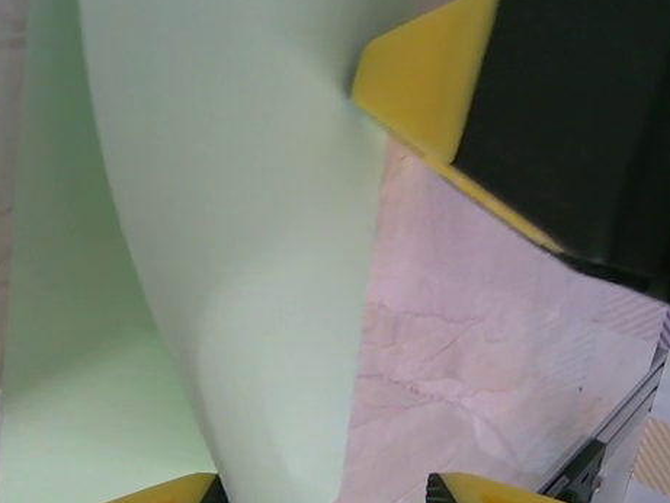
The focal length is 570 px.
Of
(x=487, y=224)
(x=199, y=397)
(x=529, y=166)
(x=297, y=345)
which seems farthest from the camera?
(x=487, y=224)

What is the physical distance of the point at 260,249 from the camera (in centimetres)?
13.7

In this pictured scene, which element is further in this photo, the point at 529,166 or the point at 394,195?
the point at 394,195

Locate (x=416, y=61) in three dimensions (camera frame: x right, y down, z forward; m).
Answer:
(0.018, -0.041, 0.126)

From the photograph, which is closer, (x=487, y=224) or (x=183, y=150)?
(x=183, y=150)

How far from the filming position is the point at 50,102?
9.4 cm

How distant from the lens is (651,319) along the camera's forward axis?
514mm

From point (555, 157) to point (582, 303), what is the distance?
260mm

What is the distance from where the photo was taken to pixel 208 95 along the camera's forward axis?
11.6 cm

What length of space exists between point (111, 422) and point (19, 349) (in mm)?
27

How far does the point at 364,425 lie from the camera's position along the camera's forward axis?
0.194m

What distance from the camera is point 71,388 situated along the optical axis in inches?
4.28

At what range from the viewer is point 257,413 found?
0.495 ft

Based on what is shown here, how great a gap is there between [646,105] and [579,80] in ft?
0.042

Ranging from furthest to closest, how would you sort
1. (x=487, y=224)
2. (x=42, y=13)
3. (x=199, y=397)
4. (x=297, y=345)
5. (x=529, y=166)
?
1. (x=487, y=224)
2. (x=297, y=345)
3. (x=199, y=397)
4. (x=529, y=166)
5. (x=42, y=13)

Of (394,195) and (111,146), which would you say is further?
(394,195)

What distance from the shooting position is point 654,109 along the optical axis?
108 millimetres

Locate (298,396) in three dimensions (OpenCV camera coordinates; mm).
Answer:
(-10, 42, 162)

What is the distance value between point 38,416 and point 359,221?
3.73 inches

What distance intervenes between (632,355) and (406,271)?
1.299 feet

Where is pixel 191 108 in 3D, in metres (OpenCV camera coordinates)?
(-0.029, -0.028, 0.114)

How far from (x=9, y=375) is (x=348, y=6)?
109 mm

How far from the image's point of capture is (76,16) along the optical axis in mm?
94
